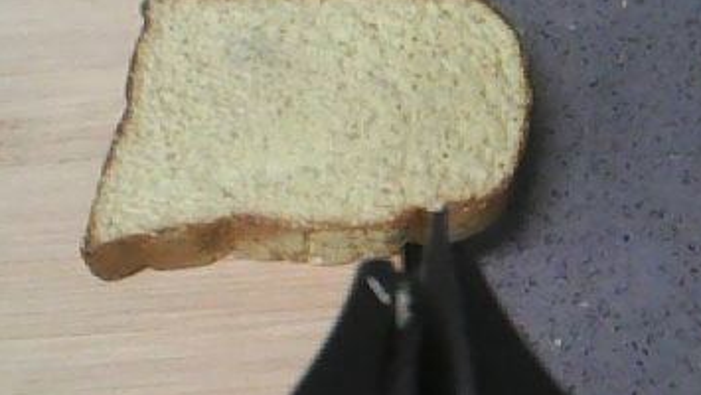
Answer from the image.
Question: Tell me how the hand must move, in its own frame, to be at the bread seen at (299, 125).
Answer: 39 mm to the left, 63 mm down and 200 mm forward.

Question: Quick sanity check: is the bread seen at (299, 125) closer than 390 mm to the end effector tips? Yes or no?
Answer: Yes.

